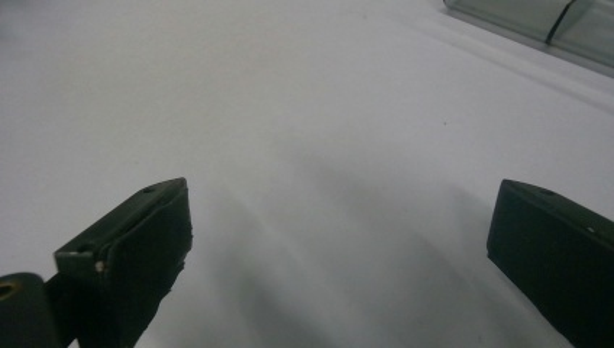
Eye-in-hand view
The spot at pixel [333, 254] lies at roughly 11.6 cm from the camera.
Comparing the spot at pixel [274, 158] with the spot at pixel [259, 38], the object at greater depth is the spot at pixel [259, 38].
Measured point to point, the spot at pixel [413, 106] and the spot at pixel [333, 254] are 8.4 cm apart.
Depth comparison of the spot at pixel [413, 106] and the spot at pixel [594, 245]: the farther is the spot at pixel [413, 106].
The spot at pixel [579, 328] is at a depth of 6.5 cm.
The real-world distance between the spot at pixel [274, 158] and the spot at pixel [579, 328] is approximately 11.3 cm.
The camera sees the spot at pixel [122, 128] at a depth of 16.5 cm.
